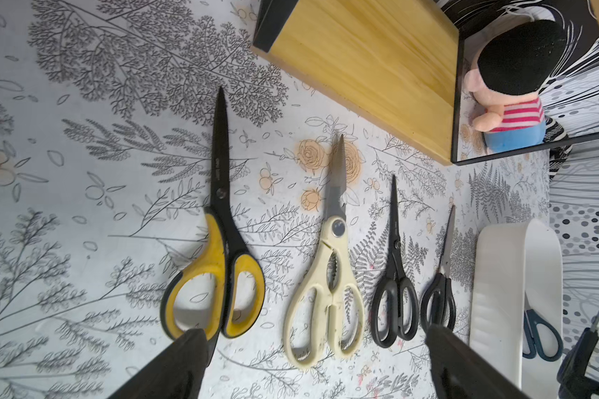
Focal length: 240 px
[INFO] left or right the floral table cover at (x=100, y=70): Left
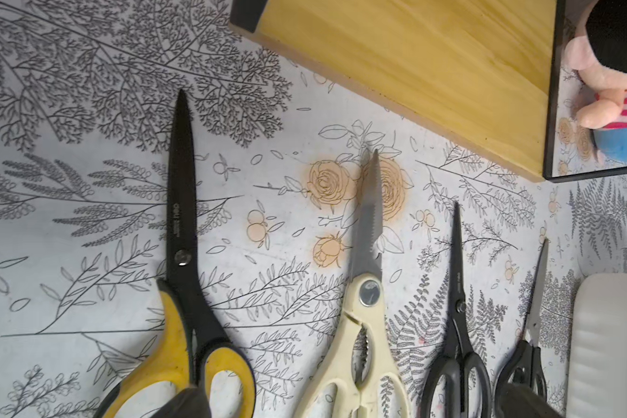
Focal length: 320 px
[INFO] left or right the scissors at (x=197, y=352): Left
